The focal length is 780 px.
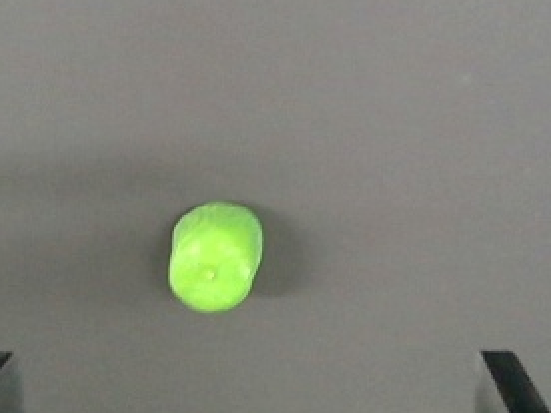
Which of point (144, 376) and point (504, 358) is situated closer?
point (504, 358)

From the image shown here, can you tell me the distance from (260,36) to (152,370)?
0.29 metres

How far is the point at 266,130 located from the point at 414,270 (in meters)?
0.16

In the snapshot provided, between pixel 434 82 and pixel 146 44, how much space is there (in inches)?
8.39

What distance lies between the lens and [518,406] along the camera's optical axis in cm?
13.0

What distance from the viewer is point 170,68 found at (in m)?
0.57

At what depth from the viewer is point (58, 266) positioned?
630mm

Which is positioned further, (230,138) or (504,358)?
(230,138)

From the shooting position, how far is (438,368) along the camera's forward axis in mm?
645

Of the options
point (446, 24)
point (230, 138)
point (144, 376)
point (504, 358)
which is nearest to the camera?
point (504, 358)

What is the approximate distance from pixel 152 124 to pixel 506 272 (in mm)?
296

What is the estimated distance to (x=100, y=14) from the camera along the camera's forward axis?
0.55 meters

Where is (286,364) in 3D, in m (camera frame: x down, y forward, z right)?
(0.126, 0.651, 0.009)

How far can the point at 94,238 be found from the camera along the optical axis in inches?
24.37

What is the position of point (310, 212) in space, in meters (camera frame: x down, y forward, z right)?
(0.003, 0.602, 0.027)

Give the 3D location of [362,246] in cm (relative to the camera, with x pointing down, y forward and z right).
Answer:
(3.0, 61.0, 6.8)

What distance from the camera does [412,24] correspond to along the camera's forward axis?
1.786 feet

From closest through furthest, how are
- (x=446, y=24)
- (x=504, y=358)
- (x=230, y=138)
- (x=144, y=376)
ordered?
1. (x=504, y=358)
2. (x=446, y=24)
3. (x=230, y=138)
4. (x=144, y=376)

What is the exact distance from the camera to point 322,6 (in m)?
0.54

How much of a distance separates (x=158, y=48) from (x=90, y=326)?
238mm

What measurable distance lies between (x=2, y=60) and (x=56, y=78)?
0.04 metres

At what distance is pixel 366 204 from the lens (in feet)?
1.96
